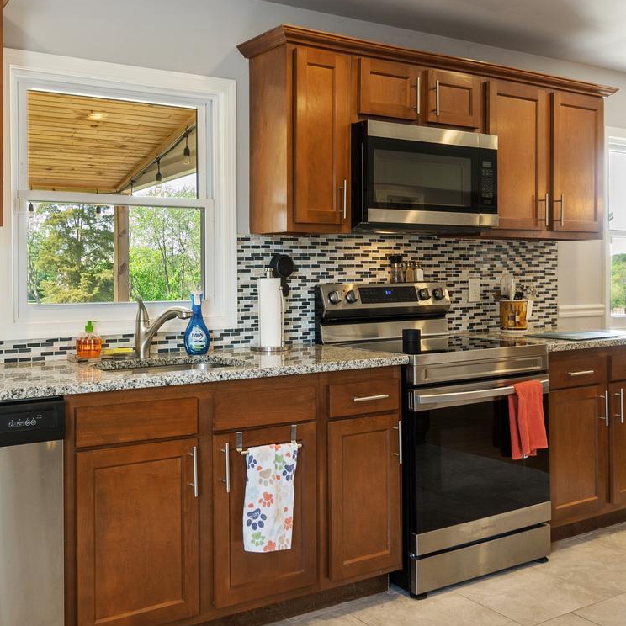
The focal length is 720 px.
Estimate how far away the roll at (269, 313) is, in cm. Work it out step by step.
Endpoints: (270, 276), (270, 350)
Real size ≈ 30.5 cm
Apparent size = 350 − 276 = 74 px
Depth = focal length × real size ÷ apparent size = 720 × 30.5 ÷ 74 = 296.8 cm
